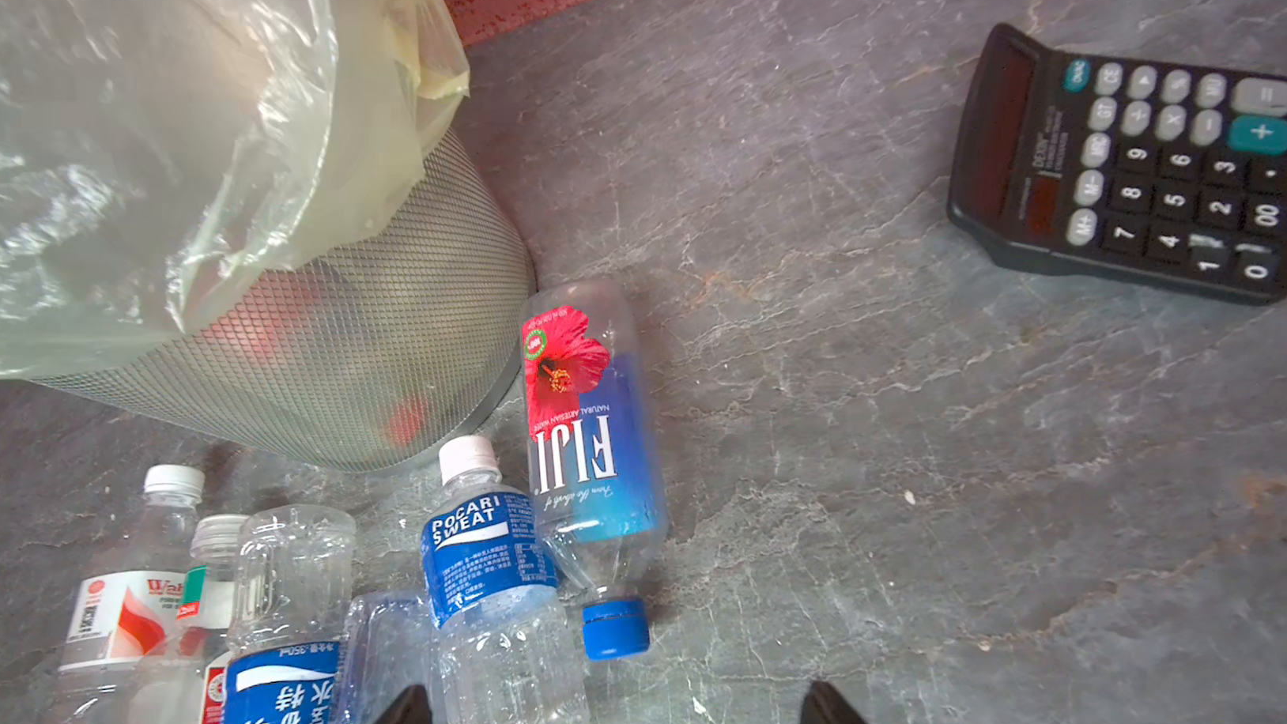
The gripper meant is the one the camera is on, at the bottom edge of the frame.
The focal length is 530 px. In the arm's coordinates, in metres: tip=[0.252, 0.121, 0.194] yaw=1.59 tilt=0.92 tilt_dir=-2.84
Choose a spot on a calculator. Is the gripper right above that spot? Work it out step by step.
Calculator: at (1131, 169)
Spot straight below the gripper: (740, 684)
Offset right in the picture ≈ 0.205 m
Offset up in the picture ≈ 0.216 m
Picture right, in the arm's axes = (cos(yaw), sin(yaw)) = (cos(1.59), sin(1.59)) = (-0.019, 1.000)
Picture up, in the arm's axes = (-sin(yaw), cos(yaw)) = (-1.000, -0.019)
Move = offset right · picture right + offset up · picture up = 0.205 · (-0.019, 1.000) + 0.216 · (-1.000, -0.019) = (-0.220, 0.201) m
Target = tip + move = (0.252, 0.121) + (-0.220, 0.201) = (0.032, 0.322) m
Distance to move = √((-0.220)² + 0.201²) = 0.298 m
Lined up (within 0.02 m)? 0.298 ≥ 0.02, so no
